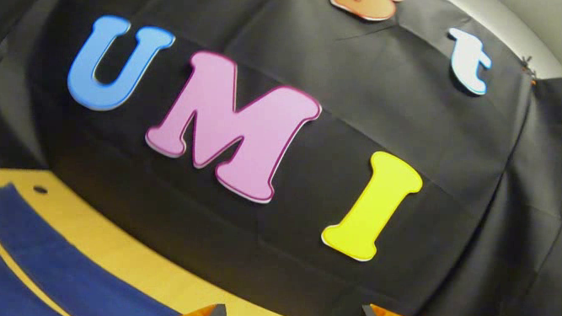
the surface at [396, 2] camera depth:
627 millimetres
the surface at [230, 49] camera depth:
615 millimetres
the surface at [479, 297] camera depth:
505 millimetres
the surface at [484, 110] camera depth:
624 millimetres
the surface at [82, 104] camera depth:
611 millimetres
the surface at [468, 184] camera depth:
623 millimetres
